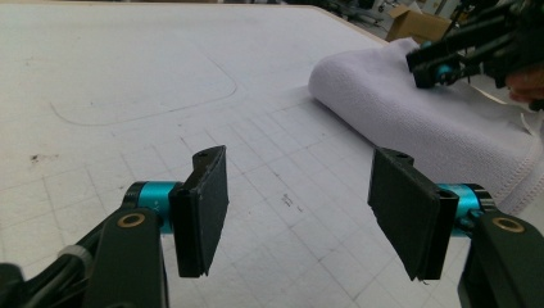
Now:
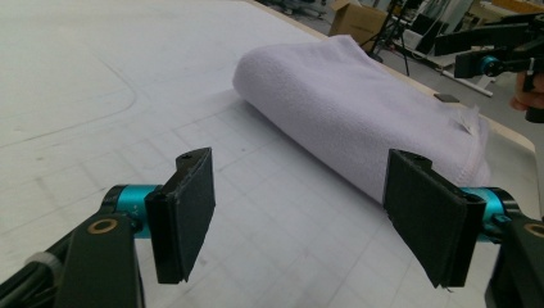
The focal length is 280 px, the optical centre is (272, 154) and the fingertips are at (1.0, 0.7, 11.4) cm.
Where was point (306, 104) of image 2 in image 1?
[369, 108]
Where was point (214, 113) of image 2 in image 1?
[298, 104]
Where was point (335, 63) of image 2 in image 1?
[396, 66]
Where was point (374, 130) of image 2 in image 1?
[432, 128]
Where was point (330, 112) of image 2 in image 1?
[391, 113]
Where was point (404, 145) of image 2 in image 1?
[462, 141]
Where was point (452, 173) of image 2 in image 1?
[509, 167]
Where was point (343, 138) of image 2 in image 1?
[404, 136]
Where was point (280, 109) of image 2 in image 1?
[347, 112]
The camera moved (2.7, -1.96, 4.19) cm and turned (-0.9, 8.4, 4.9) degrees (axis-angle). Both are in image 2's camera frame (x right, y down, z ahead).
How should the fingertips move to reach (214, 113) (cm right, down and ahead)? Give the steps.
Match in image 1: (298, 104)
Lens distortion: small
Corrected for the turn = (298, 104) rotated by (0.9, -8.4, -4.9) degrees = (252, 99)
Shift in x = 252 - 214 = 38 px
Pixels from centre = 252 - 272 = -20 px
Depth = (focal length · move right - pixels from centre · move ahead) / shift = (280 · 2.7 - (-20) · 4.19) / 38 = (756 - (-83.8)) / 38 = 839.8 / 38 = 22.1 cm
Right of the camera = (x - centre x) · depth / focal length = (214 - 272) · 22.1 / 280 = -4.6 cm
Down from the camera = (y - centre y) · depth / focal length = (113 - 154) · 22.1 / 280 = -3.2 cm
From the fingertips = (right, down, depth) - fingertips = (-4.6, -3.2, 22.1) - (1.0, 0.7, 11.4) = (-5.6, -3.9, 10.7) cm
Between the fingers? no
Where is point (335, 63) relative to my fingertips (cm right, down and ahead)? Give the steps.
Match in image 1: (396, 66)
Lens distortion: small
Corrected for the turn = (396, 66) rotated by (0.9, -8.4, -4.9) degrees = (343, 58)
Shift in x = 343 - 335 = 8 px, too small to triangulate
Depth ≈ 27.5 cm
Right of the camera = (x - centre x) · depth / focal length = (335 - 272) · 27.5 / 280 = 6.2 cm
Down from the camera = (y - centre y) · depth / focal length = (63 - 154) · 27.5 / 280 = -8.9 cm
From the fingertips = (right, down, depth) - fingertips = (6.2, -8.9, 27.5) - (1.0, 0.7, 11.4) = (5.2, -9.6, 16.1) cm
Between the fingers? no
